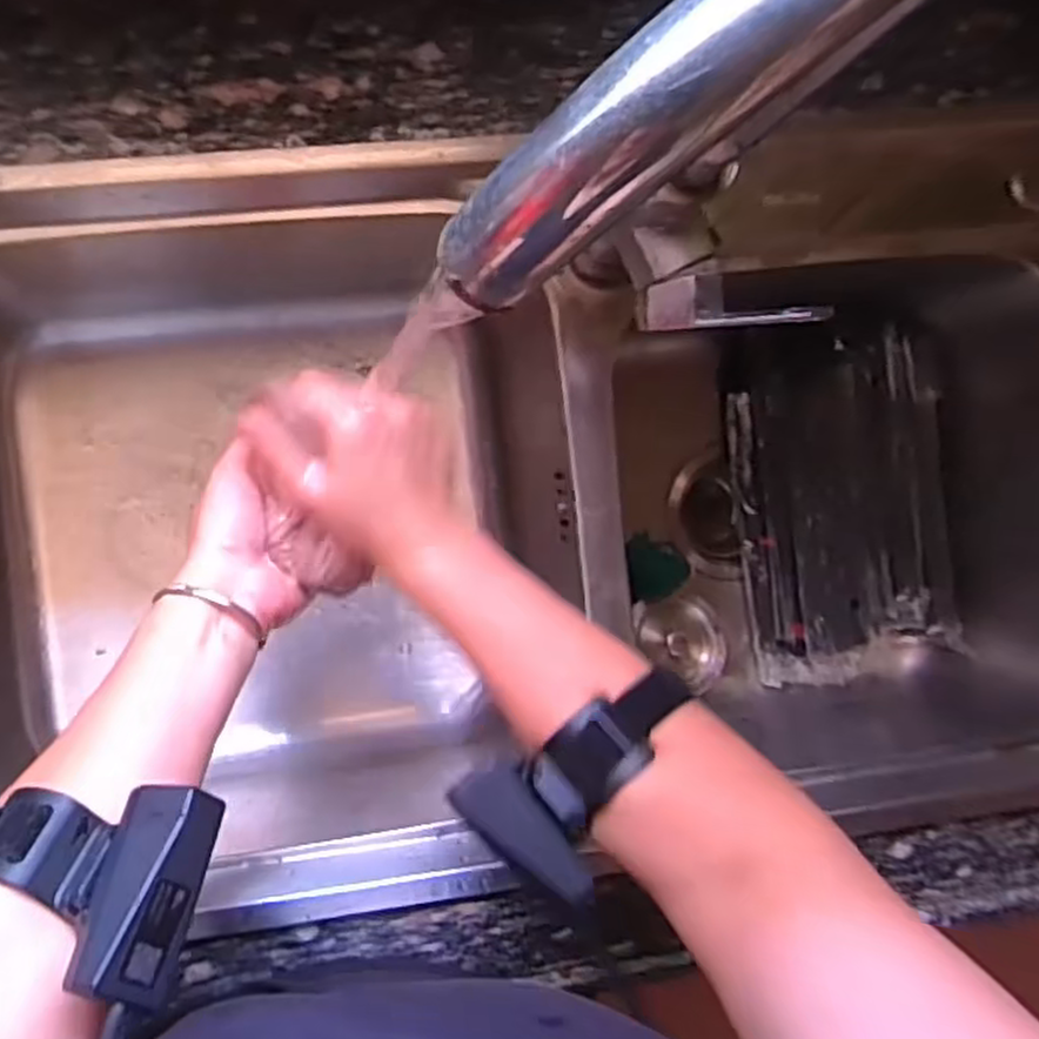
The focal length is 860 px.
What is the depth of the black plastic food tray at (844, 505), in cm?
67.3
